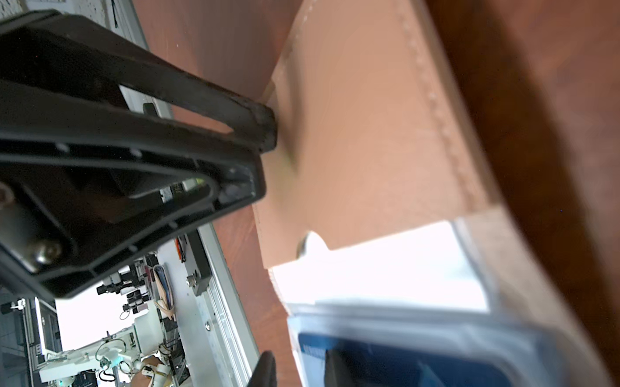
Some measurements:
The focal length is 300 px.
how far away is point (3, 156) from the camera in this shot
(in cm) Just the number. 6.6
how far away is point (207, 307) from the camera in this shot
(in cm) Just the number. 29.3
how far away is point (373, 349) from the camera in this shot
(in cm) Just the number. 9.0
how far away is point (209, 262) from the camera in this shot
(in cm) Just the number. 26.4
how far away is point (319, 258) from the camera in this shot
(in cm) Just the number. 10.7
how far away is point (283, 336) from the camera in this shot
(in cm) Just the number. 15.4
